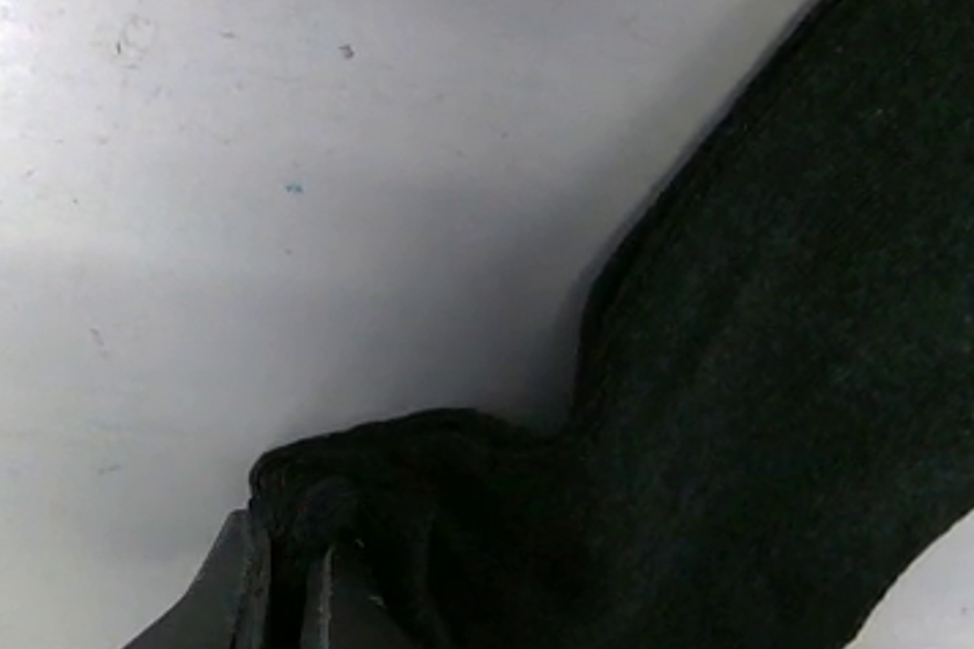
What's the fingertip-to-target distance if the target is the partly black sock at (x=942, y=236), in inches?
around 3.8 inches

